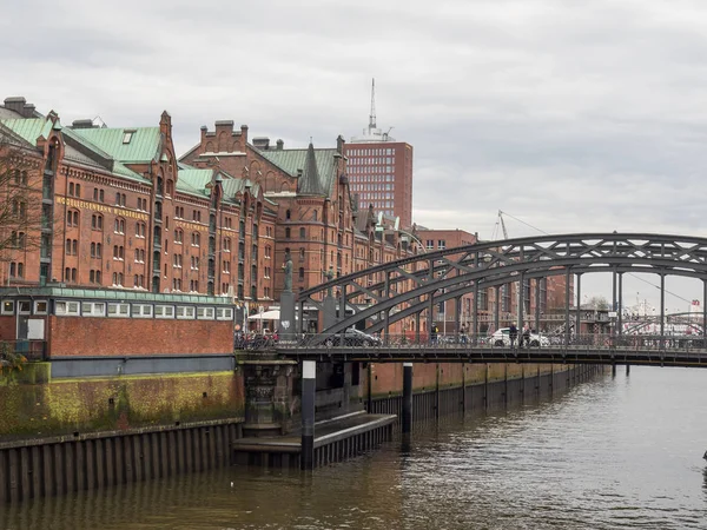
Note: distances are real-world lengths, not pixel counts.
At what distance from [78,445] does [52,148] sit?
37.5 meters

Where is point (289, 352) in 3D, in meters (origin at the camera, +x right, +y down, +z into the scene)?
(-3.18, 4.34, 58.91)

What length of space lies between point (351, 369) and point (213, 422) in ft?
56.1

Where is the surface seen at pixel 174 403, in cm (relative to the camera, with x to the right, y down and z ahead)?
(-774, 600, 5162)

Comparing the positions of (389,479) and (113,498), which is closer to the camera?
(113,498)

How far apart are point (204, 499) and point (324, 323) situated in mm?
21654

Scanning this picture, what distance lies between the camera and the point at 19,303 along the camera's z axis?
46594 mm

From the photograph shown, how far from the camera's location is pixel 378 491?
48875 mm

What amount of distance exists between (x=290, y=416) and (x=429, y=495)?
11.8 m

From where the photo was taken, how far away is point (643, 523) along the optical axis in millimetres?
42750

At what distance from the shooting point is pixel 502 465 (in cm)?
5744

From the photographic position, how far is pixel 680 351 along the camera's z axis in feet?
169

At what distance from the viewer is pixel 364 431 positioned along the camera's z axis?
2461 inches

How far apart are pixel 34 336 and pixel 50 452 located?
4.87 metres

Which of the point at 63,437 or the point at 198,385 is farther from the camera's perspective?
the point at 198,385

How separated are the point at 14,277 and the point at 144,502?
3526cm

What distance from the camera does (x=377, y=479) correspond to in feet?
170

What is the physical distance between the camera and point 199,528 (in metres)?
40.7

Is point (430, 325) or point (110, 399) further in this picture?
point (430, 325)

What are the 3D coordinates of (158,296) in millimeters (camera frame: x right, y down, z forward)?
(-8556, 1370, 52250)

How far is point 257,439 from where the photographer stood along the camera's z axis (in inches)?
2176
